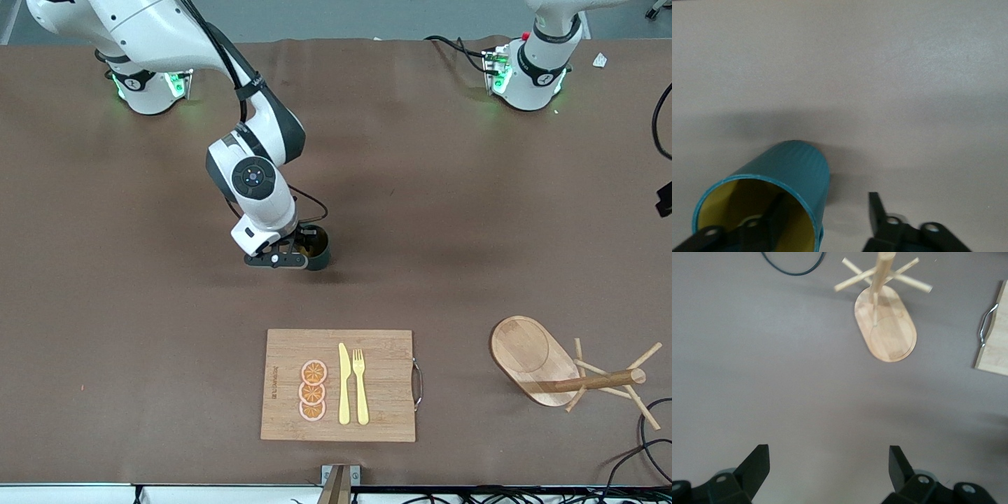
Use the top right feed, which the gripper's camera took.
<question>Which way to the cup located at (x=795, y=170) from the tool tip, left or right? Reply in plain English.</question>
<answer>Horizontally, the cup located at (x=795, y=170) is offset from the gripper to the left.</answer>
